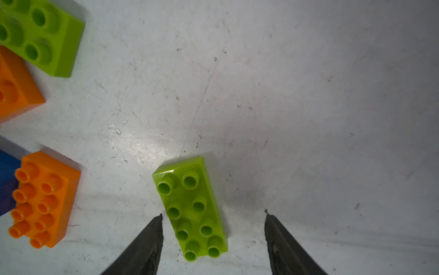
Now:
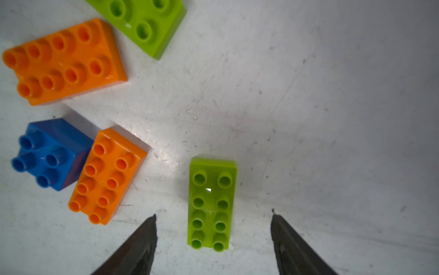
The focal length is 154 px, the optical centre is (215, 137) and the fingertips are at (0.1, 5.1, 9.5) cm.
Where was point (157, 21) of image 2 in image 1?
[48, 38]
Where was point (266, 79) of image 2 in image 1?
[180, 84]
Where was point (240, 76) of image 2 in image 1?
[153, 84]
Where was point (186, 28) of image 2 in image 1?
[88, 41]
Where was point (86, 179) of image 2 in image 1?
[22, 205]
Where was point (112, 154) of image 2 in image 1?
[39, 178]
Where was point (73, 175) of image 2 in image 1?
[10, 202]
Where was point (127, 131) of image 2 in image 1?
[57, 152]
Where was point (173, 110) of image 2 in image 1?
[95, 126]
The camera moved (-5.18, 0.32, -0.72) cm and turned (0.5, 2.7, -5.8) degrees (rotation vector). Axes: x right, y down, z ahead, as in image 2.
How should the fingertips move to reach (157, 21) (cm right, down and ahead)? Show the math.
In image 1: (48, 38)
Lens distortion: small
Corrected for the turn = (48, 38) rotated by (-0.5, -2.7, 5.8) degrees = (44, 17)
Parallax in x = 44 - 157 = -113 px
Pixels from centre = 44 - 215 = -171 px
Depth = (focal length × move right - pixels from centre × move ahead) / parallax = (154 × (-5.18) - (-171) × (-0.72)) / (-113) = (-797.72 - 123.12) / (-113) = -920.84 / (-113) = 8.1 cm
Right of the camera ≈ -3.1 cm
Down from the camera ≈ -5.7 cm
Offset = (right, down, depth) - fingertips = (-3.1, -5.7, 8.1) - (0.1, 5.1, 9.5) = (-3.2, -10.8, -1.4) cm
Between the fingers? no
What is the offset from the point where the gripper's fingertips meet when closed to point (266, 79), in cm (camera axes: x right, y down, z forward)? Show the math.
In image 1: (180, 84)
Lens distortion: small
Corrected for the turn = (180, 84) rotated by (-0.5, -2.7, 5.8) degrees = (178, 81)
Parallax in x = 178 - 266 = -88 px
Pixels from centre = 178 - 215 = -37 px
Depth = (focal length × move right - pixels from centre × move ahead) / parallax = (154 × (-5.18) - (-37) × (-0.72)) / (-88) = (-797.72 - 26.64) / (-88) = -824.36 / (-88) = 9.4 cm
Right of the camera ≈ 3.1 cm
Down from the camera ≈ -3.3 cm
Offset = (right, down, depth) - fingertips = (3.1, -3.3, 9.4) - (0.1, 5.1, 9.5) = (3.0, -8.4, -0.1) cm
Between the fingers? no
